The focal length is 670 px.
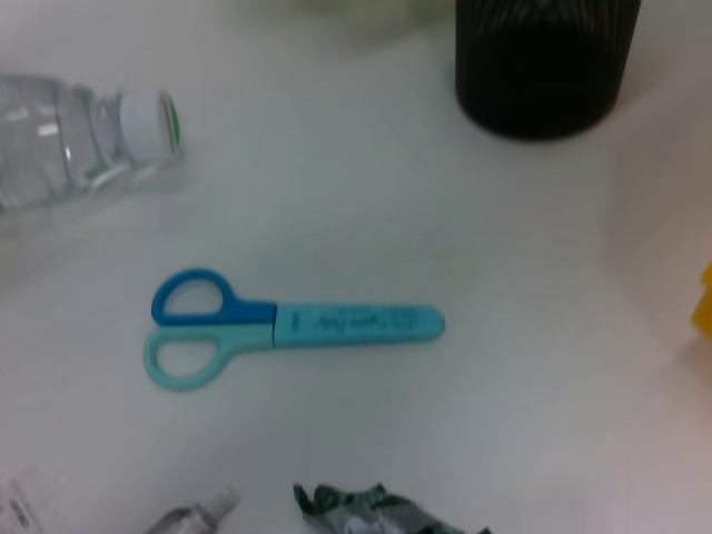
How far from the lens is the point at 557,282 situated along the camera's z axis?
281 mm

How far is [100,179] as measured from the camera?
339 mm

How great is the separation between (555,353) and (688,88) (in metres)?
0.16

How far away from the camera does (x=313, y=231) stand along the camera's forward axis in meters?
0.31

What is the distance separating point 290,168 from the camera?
33.3 cm

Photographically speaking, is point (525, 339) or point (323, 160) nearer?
point (525, 339)

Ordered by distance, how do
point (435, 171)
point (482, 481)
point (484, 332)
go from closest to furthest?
1. point (482, 481)
2. point (484, 332)
3. point (435, 171)

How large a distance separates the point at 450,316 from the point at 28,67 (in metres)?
0.29

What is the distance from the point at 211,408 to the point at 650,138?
231mm

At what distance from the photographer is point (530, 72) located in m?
0.29

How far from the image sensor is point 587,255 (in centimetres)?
28.6

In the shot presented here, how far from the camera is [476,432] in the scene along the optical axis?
25.0 centimetres

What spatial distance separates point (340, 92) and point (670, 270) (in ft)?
0.61

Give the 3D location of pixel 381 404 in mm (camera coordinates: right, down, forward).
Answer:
(7, 53, 260)

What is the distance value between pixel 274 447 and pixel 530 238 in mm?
139

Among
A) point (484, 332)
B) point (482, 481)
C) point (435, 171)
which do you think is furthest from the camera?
point (435, 171)

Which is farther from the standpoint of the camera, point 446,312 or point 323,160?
point 323,160

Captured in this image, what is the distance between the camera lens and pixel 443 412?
256 mm

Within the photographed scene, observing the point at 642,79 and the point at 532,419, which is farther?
the point at 642,79

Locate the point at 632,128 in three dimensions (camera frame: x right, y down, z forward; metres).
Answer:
(0.127, -0.066, 0.321)

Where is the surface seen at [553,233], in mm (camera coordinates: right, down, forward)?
(83, -15, 294)

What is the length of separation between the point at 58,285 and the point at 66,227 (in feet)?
0.11

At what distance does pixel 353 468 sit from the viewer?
0.25 meters
